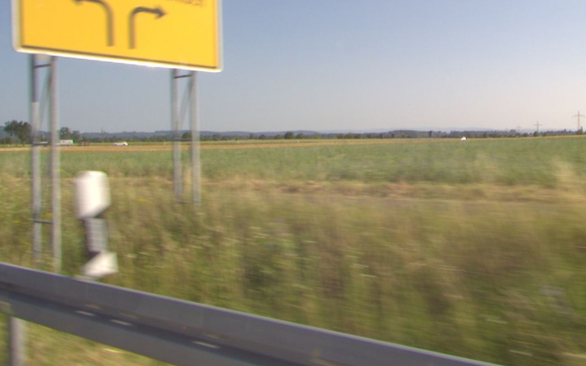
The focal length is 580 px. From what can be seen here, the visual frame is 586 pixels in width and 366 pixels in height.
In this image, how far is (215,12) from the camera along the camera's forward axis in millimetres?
7932

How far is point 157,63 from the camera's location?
739 centimetres

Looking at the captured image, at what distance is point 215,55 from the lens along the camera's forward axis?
7.95 m

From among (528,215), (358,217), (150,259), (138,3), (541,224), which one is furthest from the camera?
(138,3)

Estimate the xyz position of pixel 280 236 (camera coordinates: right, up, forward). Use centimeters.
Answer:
(-11, -51, 592)

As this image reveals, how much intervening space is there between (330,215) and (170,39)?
2885 mm

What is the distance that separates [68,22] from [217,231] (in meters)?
2.63

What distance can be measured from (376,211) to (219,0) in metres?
3.62

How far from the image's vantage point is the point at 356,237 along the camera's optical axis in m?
5.70

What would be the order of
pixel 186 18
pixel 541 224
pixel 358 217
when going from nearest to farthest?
1. pixel 541 224
2. pixel 358 217
3. pixel 186 18

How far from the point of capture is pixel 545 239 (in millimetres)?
4735

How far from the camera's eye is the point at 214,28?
7.94 meters

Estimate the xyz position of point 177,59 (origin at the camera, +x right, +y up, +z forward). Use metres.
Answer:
(-1.39, 1.48, 7.56)

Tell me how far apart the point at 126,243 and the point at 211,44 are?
4.87 metres

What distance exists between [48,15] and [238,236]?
2.94m

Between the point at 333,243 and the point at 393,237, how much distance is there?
2.15 feet

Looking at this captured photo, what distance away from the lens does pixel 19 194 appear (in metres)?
10.6

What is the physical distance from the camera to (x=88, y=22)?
673 centimetres

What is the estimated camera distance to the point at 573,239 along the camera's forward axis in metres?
4.64

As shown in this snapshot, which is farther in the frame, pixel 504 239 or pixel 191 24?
pixel 191 24

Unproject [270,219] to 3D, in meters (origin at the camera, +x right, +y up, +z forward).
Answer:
(-0.24, -0.40, 6.95)

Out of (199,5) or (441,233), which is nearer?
(441,233)
